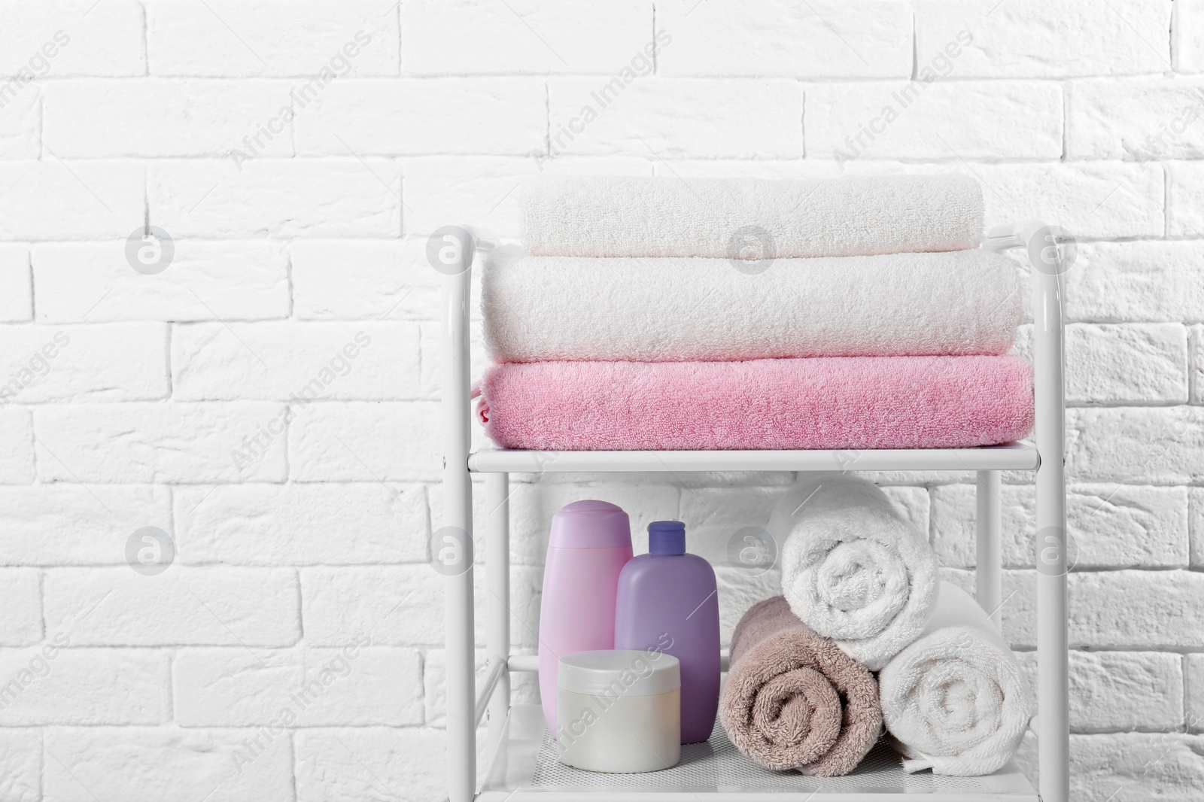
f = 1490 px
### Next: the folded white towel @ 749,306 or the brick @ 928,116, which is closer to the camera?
The folded white towel

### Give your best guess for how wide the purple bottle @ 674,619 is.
About 8.5cm

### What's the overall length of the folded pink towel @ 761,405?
About 39.9cm

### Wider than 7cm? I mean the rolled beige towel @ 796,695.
Yes

